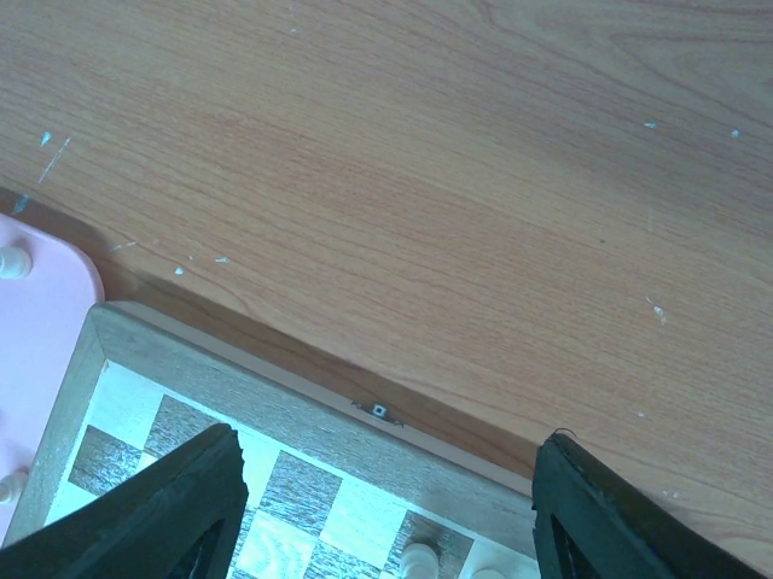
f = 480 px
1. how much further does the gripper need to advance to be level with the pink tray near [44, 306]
About 148 mm.
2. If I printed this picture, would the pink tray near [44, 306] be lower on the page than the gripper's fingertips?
No.
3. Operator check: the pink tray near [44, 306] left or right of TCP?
Left.
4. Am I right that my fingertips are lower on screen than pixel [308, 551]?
No.
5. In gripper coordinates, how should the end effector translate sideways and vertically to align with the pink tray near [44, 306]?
188 mm left, then 46 mm down.
